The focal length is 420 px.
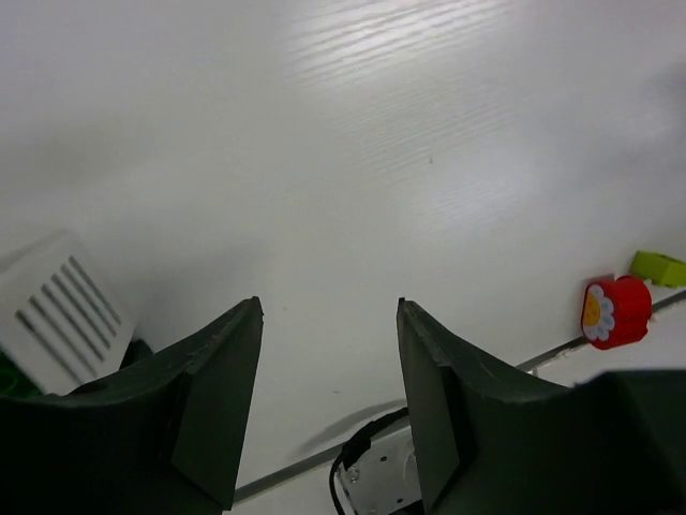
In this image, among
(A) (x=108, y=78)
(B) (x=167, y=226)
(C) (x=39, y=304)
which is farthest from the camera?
(B) (x=167, y=226)

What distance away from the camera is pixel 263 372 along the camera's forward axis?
318 millimetres

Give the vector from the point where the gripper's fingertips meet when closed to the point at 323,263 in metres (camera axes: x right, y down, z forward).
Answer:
(-0.010, -0.015, 0.150)

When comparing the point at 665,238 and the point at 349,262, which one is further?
the point at 665,238

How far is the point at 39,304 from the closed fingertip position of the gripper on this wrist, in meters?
0.141

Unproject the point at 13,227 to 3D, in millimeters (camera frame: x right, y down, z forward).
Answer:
(-195, -17, 243)

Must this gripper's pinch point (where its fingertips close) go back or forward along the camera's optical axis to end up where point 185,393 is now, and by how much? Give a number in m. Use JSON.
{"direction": "back", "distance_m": 0.067}

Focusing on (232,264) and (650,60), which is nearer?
(232,264)

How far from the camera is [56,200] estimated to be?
0.798 feet

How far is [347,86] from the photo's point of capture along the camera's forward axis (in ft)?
0.856

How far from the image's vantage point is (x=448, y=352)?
3.74 inches

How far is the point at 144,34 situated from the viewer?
0.740 ft

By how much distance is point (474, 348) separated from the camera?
0.098 m

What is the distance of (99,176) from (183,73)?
0.256 feet

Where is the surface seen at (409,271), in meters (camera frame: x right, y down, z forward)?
(0.048, 0.011, 0.319)

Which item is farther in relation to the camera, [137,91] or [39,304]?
[137,91]

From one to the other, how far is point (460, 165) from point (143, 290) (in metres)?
0.232

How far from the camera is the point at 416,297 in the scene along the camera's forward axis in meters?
0.329

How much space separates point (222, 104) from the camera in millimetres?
247

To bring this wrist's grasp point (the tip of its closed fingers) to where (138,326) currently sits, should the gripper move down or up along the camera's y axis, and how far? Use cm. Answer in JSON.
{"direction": "down", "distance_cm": 2.8}

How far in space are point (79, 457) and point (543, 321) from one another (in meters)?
0.381

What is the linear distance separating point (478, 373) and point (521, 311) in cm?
30.6

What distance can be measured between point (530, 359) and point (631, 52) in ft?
0.848

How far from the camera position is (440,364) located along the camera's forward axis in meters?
0.088

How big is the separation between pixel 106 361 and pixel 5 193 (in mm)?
113

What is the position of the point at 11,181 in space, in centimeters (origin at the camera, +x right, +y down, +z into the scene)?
(-18.9, -4.3, 23.5)

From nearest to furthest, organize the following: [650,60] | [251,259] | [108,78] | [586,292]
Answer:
1. [108,78]
2. [251,259]
3. [650,60]
4. [586,292]
